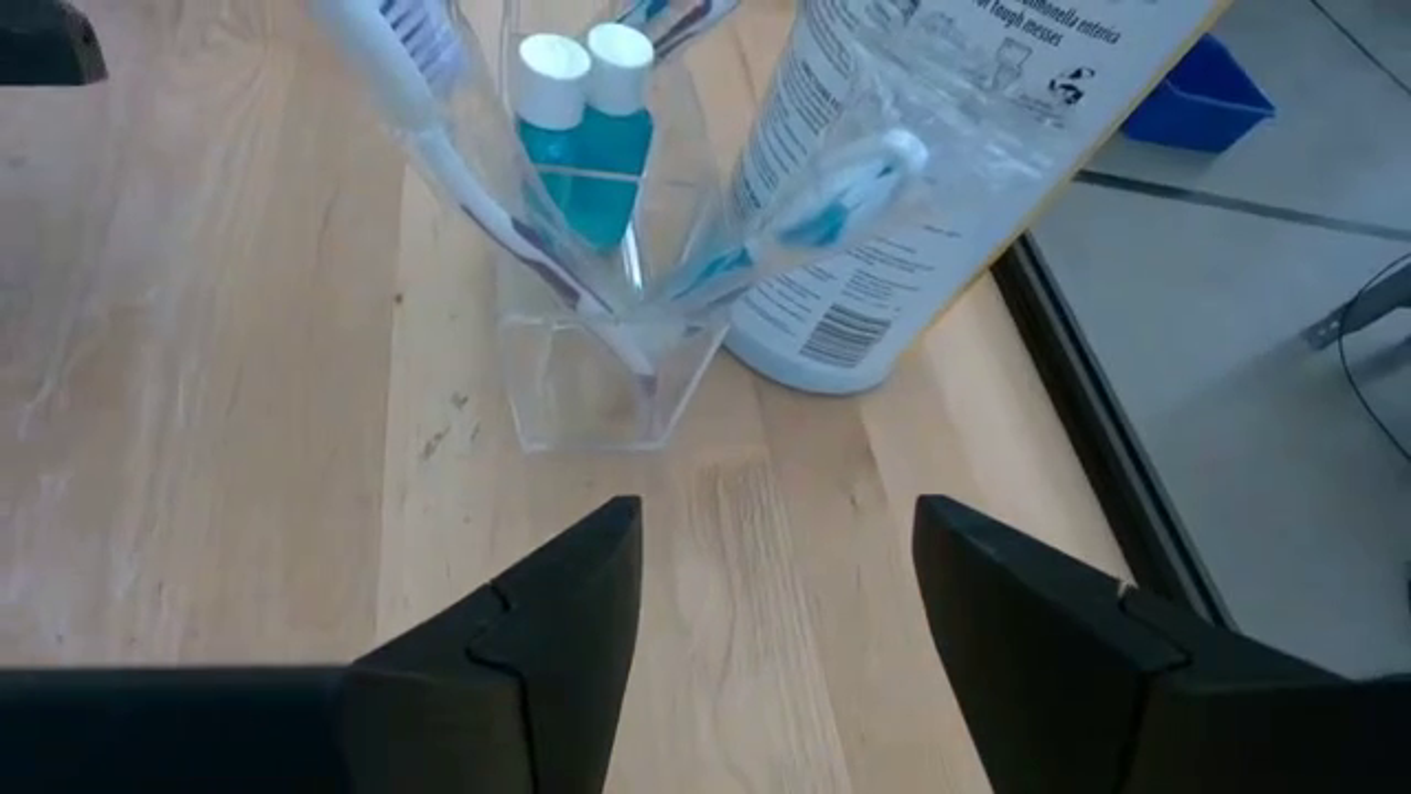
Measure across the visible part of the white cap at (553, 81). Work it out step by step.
Real size ≈ 2.1 cm
Endpoints: (514, 76), (582, 86)
Apparent size = √((582 - 514)² + (86 - 76)²) = 69 px
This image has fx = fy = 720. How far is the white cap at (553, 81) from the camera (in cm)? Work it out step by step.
Distance = focal length × real size / apparent size = 720 × 2.1 / 69 = 21.9 cm
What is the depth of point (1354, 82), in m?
3.68
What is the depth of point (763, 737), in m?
0.22
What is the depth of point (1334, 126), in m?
3.26
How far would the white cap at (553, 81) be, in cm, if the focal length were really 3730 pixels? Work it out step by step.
Distance = focal length × real size / apparent size = 3730 × 2.1 / 69 = 113.5 cm
